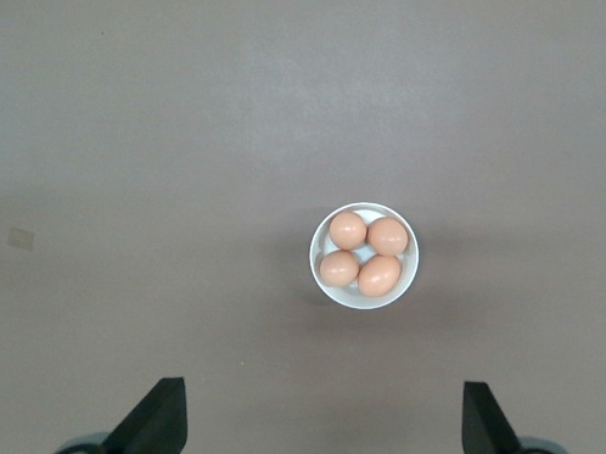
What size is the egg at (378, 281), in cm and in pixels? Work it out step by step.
True size ≈ 4.6 cm
Edges: (376, 296), (382, 255)
Apparent size = √((382 - 376)² + (296 - 255)²) = 41 px
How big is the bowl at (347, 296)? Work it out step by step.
True size ≈ 12.3 cm
Edges: (309, 255), (419, 255)
Apparent size = 419 - 309 = 110 px
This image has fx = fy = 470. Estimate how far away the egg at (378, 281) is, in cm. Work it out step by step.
Distance from the camera = focal length × true size / apparent size = 470 × 4.6 / 41 = 52.7 cm
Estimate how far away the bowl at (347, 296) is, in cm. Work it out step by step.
Distance from the camera = focal length × true size / apparent size = 470 × 12.3 / 110 = 52.6 cm
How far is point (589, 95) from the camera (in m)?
0.546
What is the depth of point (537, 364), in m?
0.588
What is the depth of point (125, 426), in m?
0.120
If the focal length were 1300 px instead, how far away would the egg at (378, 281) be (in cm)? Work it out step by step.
Distance from the camera = focal length × true size / apparent size = 1300 × 4.6 / 41 = 145.9 cm
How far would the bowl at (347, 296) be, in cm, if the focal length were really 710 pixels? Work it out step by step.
Distance from the camera = focal length × true size / apparent size = 710 × 12.3 / 110 = 79.4 cm
